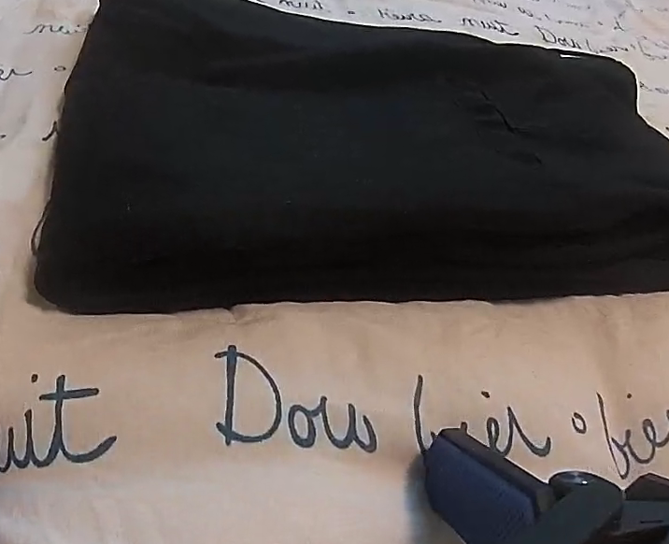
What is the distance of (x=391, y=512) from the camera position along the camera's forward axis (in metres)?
0.136

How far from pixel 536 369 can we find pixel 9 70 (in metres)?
0.230

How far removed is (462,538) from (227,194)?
0.099 m

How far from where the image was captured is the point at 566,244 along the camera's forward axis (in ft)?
0.665

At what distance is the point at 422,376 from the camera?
0.161 m

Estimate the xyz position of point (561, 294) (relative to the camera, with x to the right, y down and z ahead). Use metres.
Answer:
(0.068, 0.007, 0.200)

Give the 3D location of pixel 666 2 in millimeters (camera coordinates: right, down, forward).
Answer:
(447, -343, 791)

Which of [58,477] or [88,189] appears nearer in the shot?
[58,477]

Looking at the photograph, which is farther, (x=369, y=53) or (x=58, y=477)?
(x=369, y=53)

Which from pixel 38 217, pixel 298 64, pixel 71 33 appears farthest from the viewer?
pixel 71 33

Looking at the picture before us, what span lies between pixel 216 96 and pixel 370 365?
0.115 metres

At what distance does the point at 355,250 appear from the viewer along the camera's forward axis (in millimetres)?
178

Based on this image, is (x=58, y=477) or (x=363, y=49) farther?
(x=363, y=49)

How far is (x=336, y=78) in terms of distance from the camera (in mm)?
260

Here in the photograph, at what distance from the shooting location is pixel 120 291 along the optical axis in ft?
0.508

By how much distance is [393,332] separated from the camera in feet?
0.555

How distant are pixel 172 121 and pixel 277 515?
127 mm

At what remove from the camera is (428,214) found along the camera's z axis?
18.2 centimetres

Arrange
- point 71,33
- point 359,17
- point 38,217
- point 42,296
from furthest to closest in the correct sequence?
point 359,17
point 71,33
point 38,217
point 42,296

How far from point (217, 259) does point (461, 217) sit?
0.218ft

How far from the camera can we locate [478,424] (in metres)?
0.154

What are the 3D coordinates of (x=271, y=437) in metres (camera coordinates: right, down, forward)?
(-0.012, 0.034, 0.139)

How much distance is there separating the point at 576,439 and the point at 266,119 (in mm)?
135
